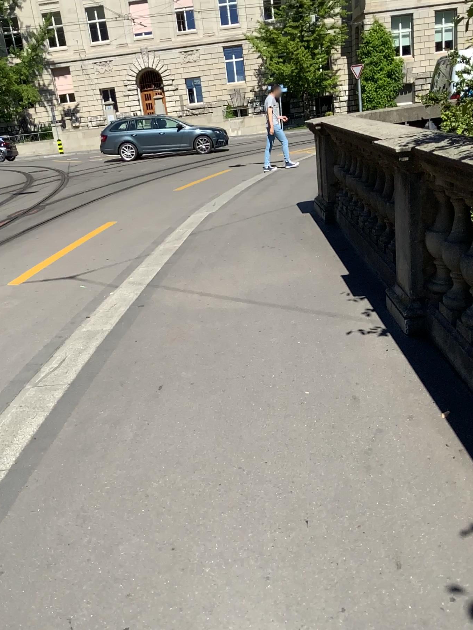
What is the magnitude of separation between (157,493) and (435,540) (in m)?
1.03

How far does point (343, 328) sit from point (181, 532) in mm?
1834

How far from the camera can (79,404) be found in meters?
2.94

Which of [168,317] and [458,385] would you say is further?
[168,317]

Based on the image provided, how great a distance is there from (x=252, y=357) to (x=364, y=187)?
2.18 metres

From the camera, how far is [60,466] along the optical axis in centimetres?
246

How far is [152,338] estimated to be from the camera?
362 cm

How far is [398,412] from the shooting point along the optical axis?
2483mm

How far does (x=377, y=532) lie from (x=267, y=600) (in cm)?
44

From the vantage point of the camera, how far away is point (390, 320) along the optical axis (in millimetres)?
3307

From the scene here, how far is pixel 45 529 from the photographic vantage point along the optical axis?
2103 mm

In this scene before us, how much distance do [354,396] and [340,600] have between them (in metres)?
1.15

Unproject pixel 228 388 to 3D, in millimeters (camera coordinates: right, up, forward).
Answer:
(-42, -384, 2905)

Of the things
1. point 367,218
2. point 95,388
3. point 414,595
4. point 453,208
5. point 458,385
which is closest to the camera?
point 414,595

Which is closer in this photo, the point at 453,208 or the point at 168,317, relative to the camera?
the point at 453,208

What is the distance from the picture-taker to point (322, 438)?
239 cm

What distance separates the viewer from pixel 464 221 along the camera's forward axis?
277 centimetres

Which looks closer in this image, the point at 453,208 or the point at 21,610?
the point at 21,610

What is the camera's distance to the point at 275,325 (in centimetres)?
362

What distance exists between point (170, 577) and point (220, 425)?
0.87 meters

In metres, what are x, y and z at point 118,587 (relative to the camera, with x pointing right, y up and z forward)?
(-0.38, -0.87, 1.79)

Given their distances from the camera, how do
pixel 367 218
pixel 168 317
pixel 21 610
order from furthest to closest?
1. pixel 367 218
2. pixel 168 317
3. pixel 21 610

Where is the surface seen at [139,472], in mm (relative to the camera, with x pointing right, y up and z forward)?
(-407, -660, 2346)
